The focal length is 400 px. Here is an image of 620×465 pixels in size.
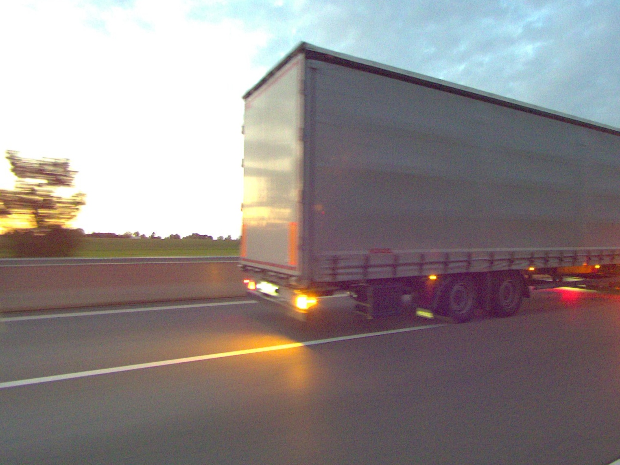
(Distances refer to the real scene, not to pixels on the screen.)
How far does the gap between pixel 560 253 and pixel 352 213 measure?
5266 millimetres

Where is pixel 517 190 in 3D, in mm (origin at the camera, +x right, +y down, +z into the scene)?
(3993, -773, 7570)

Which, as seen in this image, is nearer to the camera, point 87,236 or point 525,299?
point 525,299

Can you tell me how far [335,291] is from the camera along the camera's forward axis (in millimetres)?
6275

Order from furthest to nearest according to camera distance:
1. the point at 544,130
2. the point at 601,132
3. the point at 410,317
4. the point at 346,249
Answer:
the point at 601,132, the point at 544,130, the point at 410,317, the point at 346,249

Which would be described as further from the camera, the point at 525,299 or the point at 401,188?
the point at 525,299

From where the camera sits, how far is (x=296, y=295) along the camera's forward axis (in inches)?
211

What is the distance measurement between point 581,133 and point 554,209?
1839mm

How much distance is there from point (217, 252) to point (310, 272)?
1.28m

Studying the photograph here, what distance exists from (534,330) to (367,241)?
127 inches

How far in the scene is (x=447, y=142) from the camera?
6.62 m

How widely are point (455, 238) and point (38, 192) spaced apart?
90.3 feet

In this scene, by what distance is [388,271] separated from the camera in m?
5.97

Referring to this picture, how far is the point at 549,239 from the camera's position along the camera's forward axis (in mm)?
7986

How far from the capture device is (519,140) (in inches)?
299

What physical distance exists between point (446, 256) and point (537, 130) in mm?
3411

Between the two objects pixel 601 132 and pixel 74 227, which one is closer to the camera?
pixel 601 132

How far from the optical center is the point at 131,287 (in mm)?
8463

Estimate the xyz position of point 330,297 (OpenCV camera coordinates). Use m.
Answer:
(0.30, 0.89, 5.70)

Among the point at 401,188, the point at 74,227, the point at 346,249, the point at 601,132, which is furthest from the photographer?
the point at 74,227

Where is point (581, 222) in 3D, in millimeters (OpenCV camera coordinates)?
(5971, -216, 8594)

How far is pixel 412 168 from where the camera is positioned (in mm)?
6220

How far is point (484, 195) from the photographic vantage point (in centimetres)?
709
